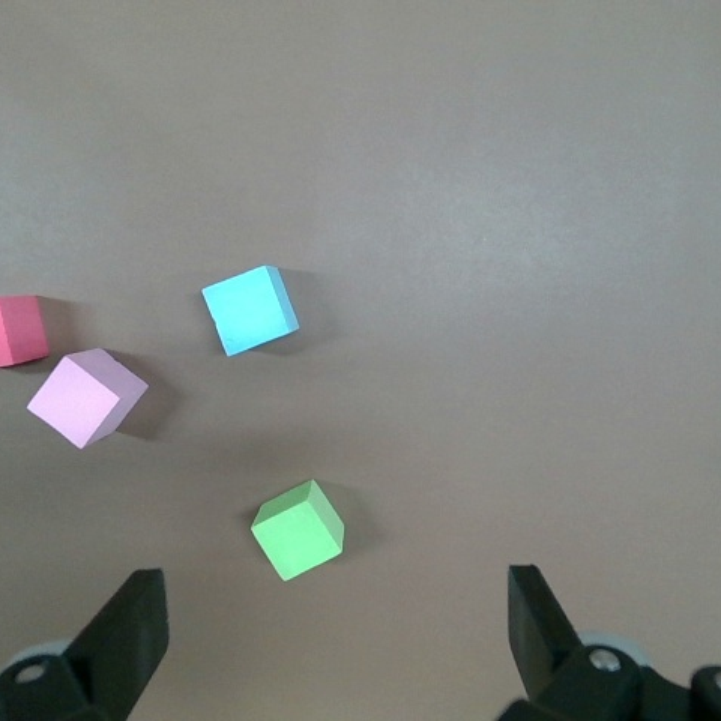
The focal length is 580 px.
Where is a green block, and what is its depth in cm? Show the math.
Position in the image: (299, 529)
Endpoints: (263, 549), (335, 511)
Span in the image = √((335 − 263)² + (549 − 511)²) = 81 px
Real span ≈ 7.4 cm
Depth = focal length × real span / span in the image = 580 × 7.4 / 81 = 53.0 cm
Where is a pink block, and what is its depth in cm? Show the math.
Position in the image: (89, 394)
Endpoints: (60, 431), (114, 361)
Span in the image = √((114 − 60)² + (431 − 361)²) = 88 px
Real span ≈ 7.8 cm
Depth = focal length × real span / span in the image = 580 × 7.8 / 88 = 51.4 cm
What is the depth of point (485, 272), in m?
0.545
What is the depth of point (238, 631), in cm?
59.5
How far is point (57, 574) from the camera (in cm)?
58.6
